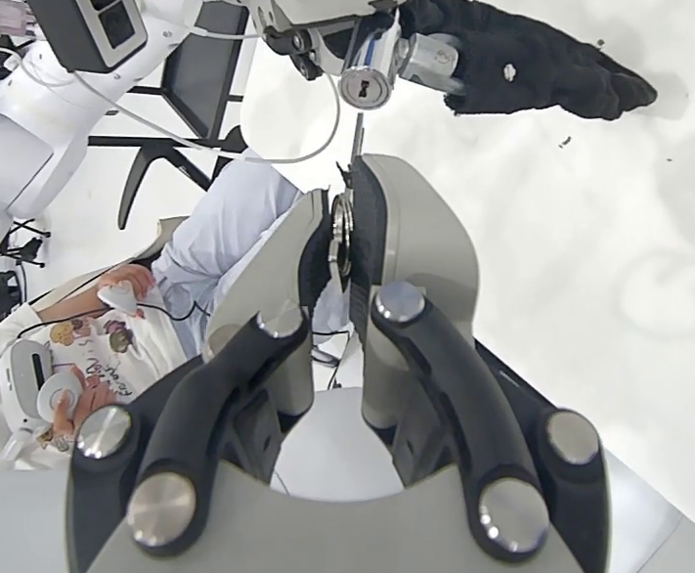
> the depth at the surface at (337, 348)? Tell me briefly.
Around 104.6 centimetres.
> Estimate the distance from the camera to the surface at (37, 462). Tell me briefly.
Depth: 74.0 centimetres.
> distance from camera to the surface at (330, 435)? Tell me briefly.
52.8 centimetres from the camera.
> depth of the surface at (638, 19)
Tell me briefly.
About 31.7 centimetres.
